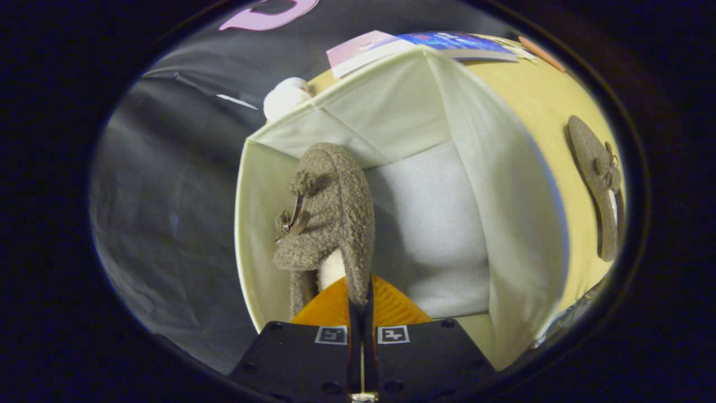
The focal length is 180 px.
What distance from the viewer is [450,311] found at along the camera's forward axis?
181 mm

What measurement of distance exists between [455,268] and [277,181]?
0.228m

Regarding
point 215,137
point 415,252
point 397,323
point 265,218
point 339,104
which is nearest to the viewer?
point 397,323

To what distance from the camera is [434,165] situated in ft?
0.656

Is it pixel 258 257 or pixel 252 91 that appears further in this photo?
pixel 252 91

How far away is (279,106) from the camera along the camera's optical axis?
0.340m

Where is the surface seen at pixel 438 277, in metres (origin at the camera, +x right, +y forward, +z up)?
(0.092, 0.195, -0.095)

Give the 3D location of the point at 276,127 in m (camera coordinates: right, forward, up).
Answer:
(-0.078, 0.139, 0.085)

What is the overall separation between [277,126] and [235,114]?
2.315 ft

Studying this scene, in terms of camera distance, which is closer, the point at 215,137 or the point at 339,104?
the point at 339,104

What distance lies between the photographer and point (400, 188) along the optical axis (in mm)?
223

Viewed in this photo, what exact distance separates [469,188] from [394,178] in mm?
93

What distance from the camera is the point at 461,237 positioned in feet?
0.605

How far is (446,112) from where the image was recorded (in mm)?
143

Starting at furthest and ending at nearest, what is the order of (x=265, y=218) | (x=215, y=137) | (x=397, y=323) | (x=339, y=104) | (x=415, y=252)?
1. (x=215, y=137)
2. (x=415, y=252)
3. (x=265, y=218)
4. (x=339, y=104)
5. (x=397, y=323)

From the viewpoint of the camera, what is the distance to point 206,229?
433 mm

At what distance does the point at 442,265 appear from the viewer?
194 mm

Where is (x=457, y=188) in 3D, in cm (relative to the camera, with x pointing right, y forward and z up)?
(10.8, 18.7, 2.7)

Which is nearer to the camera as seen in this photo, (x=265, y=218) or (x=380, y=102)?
(x=380, y=102)

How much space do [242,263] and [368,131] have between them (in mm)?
181

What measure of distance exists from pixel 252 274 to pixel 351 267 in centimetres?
9.8

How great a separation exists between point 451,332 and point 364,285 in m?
0.064

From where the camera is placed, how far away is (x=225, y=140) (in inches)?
20.21
